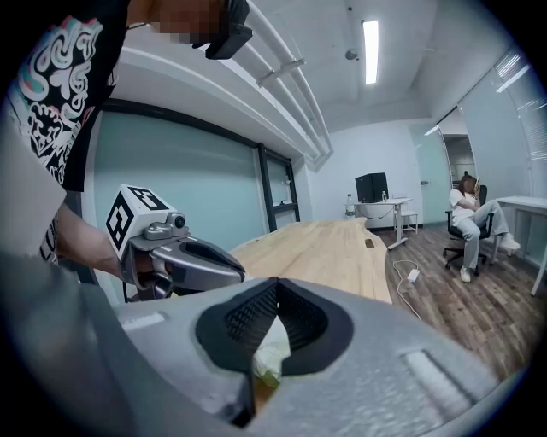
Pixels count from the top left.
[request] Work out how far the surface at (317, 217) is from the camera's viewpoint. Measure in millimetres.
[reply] Looks like 2785 mm.
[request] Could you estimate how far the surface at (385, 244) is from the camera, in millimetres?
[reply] Somewhere near 1907 mm.
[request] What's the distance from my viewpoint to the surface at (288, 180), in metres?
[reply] Estimated at 2.315 m.
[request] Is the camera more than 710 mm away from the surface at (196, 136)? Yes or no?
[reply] Yes
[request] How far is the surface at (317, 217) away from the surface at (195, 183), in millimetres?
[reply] Straight line: 2440 mm.
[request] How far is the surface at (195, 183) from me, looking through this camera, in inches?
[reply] Depth: 36.6 in.
